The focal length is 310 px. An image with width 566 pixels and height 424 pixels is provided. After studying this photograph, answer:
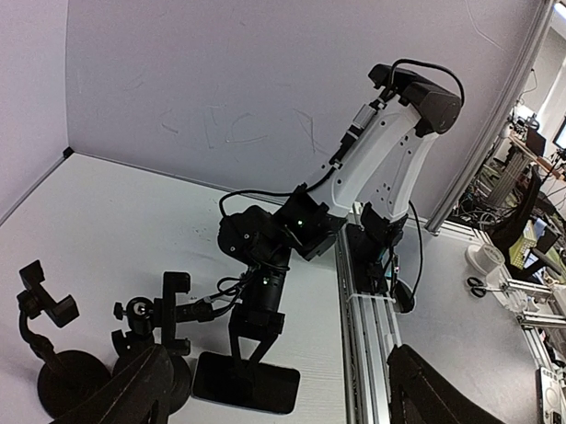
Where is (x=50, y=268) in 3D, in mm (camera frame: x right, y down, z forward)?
(-411, 102, 444)

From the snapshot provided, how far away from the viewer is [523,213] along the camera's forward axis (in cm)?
144.5

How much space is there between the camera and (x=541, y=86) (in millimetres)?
3399

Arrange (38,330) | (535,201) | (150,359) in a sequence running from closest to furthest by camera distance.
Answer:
(150,359) < (38,330) < (535,201)

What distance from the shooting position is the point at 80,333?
1.257 feet

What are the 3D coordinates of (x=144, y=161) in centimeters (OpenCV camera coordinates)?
(-35.3, -12.8, 74.3)

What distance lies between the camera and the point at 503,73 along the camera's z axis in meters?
0.572

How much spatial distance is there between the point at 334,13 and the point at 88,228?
2.130 ft

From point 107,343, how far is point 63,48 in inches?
25.77

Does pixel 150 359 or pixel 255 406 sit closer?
pixel 150 359

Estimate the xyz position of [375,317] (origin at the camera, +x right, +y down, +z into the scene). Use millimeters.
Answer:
(176, 201, 556)

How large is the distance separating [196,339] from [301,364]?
169 millimetres

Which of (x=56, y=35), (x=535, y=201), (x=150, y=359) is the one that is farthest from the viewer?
(x=535, y=201)

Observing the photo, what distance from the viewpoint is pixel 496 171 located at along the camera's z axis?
369.5cm

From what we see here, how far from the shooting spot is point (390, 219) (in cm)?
55.5

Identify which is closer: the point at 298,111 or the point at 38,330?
the point at 38,330

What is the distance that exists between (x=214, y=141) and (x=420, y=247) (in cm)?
58.5

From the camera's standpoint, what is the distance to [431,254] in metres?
0.764

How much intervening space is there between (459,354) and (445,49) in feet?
2.118

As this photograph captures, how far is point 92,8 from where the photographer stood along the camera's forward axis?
503 millimetres

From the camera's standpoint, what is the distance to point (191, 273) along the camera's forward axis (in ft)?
1.768

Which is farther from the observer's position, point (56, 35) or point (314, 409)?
point (56, 35)

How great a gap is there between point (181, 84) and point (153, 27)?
0.147 metres
